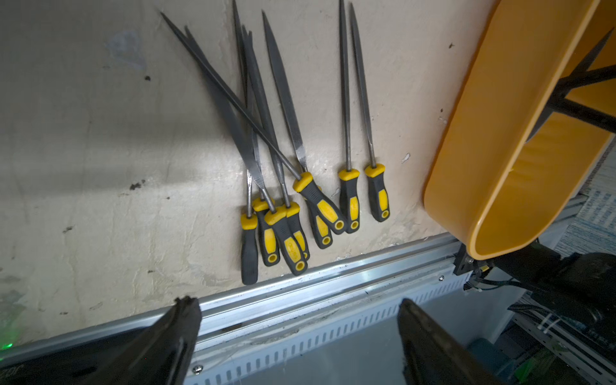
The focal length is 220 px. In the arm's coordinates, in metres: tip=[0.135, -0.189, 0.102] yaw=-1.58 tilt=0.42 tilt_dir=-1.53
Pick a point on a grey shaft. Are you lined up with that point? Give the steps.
Grey shaft: pixel (354, 19)
Where the gripper would land: (256, 214)
Gap right in the image ≈ 0.077 m
Gap up in the image ≈ 0.118 m
Image right, in the arm's axes = (cos(yaw), sin(yaw)) = (cos(-1.58), sin(-1.58)) = (-0.009, -1.000)
Image up, in the arm's axes = (-sin(yaw), cos(yaw)) = (1.000, -0.009)
Move = gap right · image right + gap up · image up = 0.077 · (-0.009, -1.000) + 0.118 · (1.000, -0.009) = (0.117, -0.078) m
New position = tip + move = (0.135, -0.189) + (0.117, -0.078) = (0.252, -0.267) m
Length of the move = √(0.117² + (-0.078)²) = 0.141 m
Lined up (within 0.02 m)? 0.141 ≥ 0.02, so no
